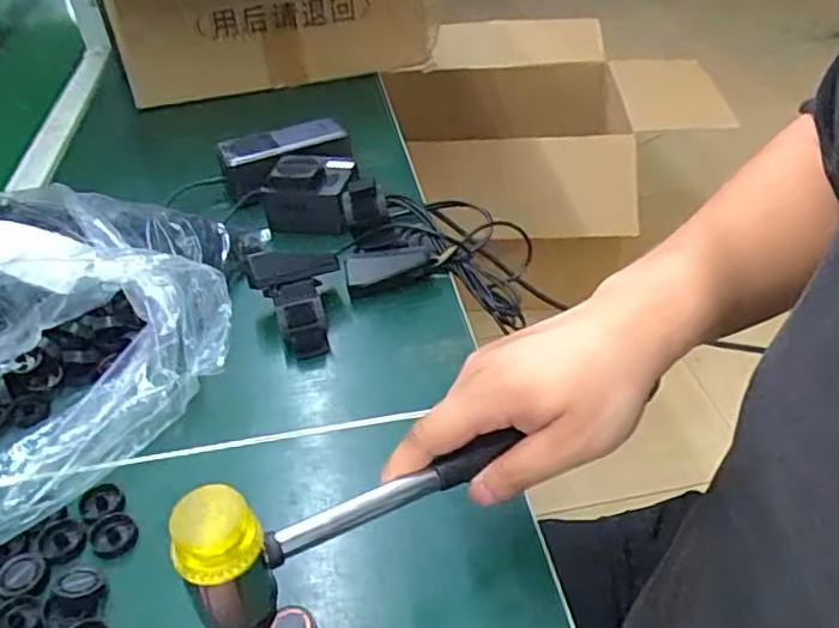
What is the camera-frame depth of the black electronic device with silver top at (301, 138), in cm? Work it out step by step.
Edges: (222, 173), (347, 131)
Physical size across the line of sight: about 13.2 cm
Size in the image = sqrt((347 - 222)^2 + (173 - 131)^2) = 132 px
Focal length: about 690 px
Distance = focal length * physical size / size in the image = 690 * 13.2 / 132 = 69.0 cm
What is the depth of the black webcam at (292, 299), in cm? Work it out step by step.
Edges: (298, 252), (298, 360)
Physical size across the line of sight: about 8.4 cm
Size in the image = 360 - 252 = 108 px
Distance = focal length * physical size / size in the image = 690 * 8.4 / 108 = 53.7 cm
